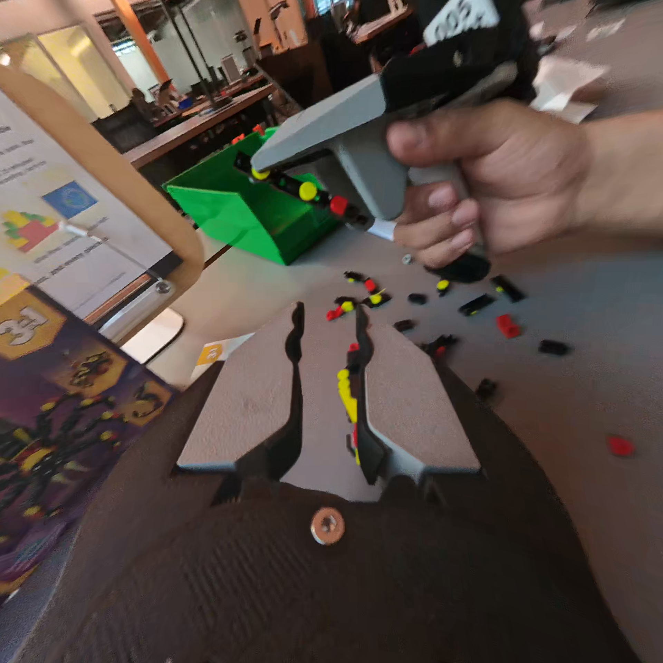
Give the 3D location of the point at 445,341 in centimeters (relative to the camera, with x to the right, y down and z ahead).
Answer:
(8.5, 0.7, 20.7)

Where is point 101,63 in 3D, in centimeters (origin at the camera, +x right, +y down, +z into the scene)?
(-391.4, -455.4, 473.0)

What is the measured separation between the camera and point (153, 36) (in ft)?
15.98

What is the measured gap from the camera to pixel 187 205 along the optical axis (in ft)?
1.47

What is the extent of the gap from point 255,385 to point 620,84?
607mm

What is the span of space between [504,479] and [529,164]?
0.533ft

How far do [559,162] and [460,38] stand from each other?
3.08 inches

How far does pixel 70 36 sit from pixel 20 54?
778 mm

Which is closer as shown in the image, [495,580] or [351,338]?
[495,580]

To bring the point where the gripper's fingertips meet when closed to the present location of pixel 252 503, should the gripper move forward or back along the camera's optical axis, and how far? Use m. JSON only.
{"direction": "back", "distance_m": 0.099}

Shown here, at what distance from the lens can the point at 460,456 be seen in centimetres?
6.5

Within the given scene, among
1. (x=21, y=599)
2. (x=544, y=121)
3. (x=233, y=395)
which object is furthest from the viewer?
(x=21, y=599)

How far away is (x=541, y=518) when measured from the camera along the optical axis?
54 mm

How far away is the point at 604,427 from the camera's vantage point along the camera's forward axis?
0.15m

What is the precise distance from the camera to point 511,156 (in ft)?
0.48

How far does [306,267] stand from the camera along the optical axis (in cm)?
34.9

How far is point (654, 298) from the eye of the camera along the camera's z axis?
0.18m

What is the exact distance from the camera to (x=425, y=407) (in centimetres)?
7.7

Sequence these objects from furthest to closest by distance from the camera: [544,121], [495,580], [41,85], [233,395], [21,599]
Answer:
[41,85]
[21,599]
[544,121]
[233,395]
[495,580]

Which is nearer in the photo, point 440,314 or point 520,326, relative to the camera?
point 520,326

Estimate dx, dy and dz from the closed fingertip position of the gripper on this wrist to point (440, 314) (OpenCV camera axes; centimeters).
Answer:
(9.2, 0.1, 8.1)

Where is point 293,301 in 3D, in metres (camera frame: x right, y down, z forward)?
(-0.042, -0.034, 0.310)

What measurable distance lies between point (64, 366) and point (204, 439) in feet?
0.59

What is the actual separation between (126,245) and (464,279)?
1.004 feet

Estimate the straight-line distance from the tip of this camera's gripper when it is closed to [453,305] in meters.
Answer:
0.13

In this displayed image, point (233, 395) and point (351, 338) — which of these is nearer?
point (233, 395)

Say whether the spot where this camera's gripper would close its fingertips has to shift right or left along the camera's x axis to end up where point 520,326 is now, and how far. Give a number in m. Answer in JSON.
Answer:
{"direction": "right", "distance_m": 0.138}
